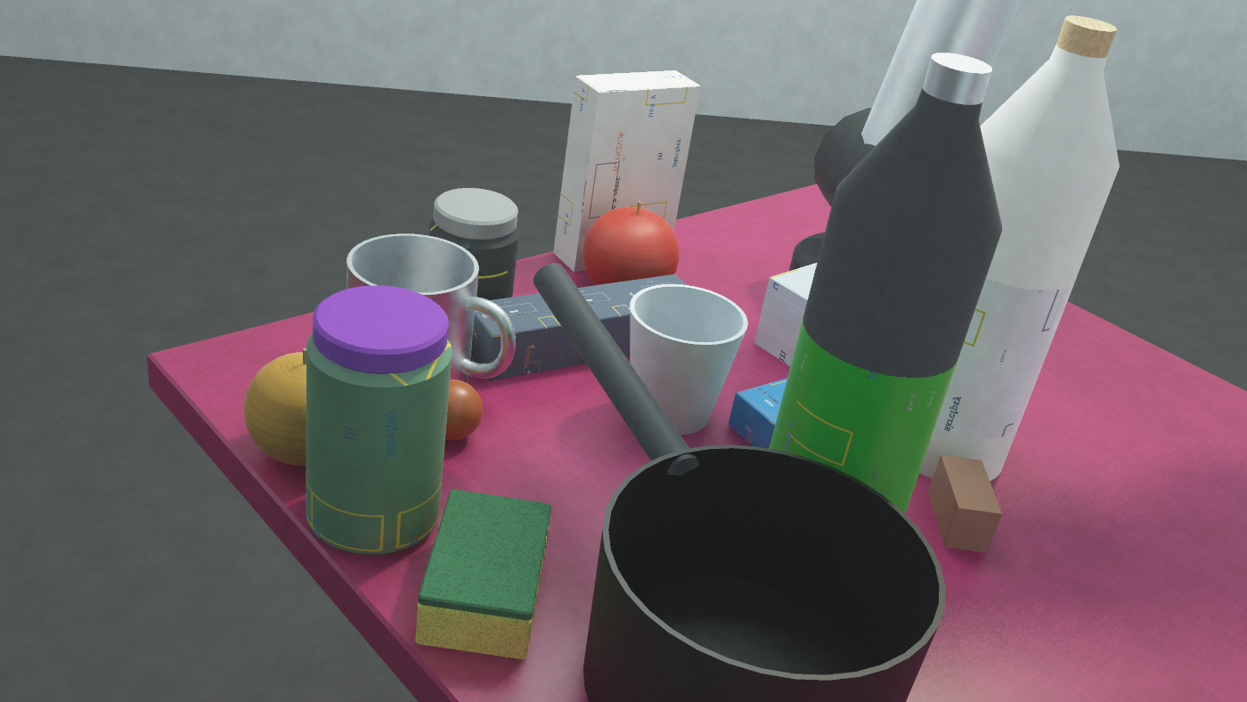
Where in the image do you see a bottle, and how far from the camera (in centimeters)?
[895,289], 59.0 centimeters

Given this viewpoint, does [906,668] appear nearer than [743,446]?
Yes

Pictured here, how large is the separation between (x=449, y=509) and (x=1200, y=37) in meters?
3.438

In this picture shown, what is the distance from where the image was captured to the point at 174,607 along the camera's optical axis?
4.761 feet

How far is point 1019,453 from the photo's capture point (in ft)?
2.812

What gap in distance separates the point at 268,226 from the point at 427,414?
6.063ft

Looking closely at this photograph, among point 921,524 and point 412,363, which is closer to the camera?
point 412,363

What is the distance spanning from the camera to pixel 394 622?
62.5 centimetres

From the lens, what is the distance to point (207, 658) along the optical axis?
4.559 feet

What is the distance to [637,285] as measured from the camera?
91.2 centimetres

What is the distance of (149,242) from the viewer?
2223 millimetres

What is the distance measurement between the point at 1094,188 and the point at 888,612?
28.6 cm

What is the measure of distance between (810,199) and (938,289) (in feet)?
2.103

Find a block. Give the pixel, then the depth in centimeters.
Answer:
(964, 503), 73.7 centimeters

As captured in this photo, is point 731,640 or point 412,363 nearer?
point 412,363

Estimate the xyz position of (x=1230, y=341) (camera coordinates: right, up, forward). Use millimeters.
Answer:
(1319, 20, 2535)

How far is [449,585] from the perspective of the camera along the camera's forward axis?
60.5 cm

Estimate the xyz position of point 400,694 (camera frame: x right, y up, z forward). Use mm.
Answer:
(-265, -408, 1386)

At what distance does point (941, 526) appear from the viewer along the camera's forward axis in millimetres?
759
